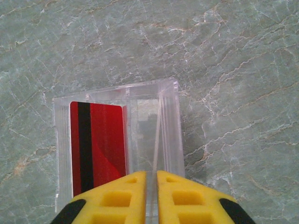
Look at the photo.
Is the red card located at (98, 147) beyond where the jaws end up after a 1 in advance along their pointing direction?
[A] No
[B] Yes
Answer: [B] Yes
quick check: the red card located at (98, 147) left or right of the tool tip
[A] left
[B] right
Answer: [A] left
